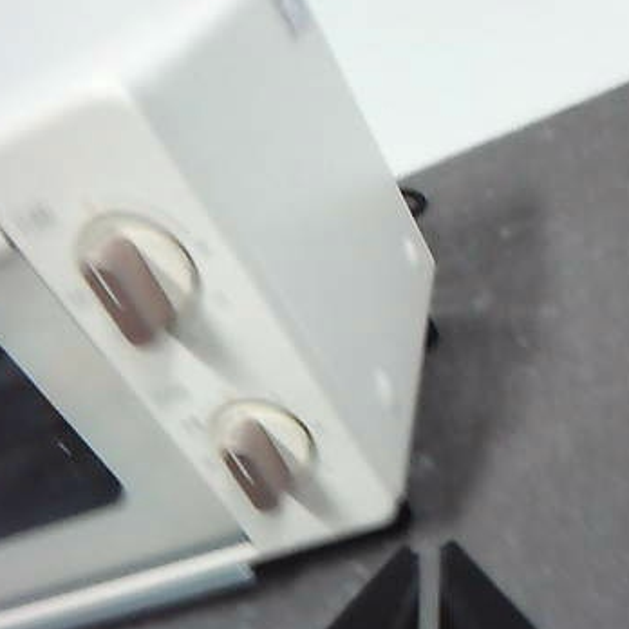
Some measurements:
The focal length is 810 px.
Query: How much reach is still needed along the approach axis to get level with the oven located at column 158, row 340?
A) 6.0 in
B) 2.9 in
C) 26.2 in
D) 12.6 in
Result: A
Query: For alignment with the oven located at column 158, row 340, what lateral step should the arm take?
A) right: 3.5 in
B) left: 3.5 in
Result: B
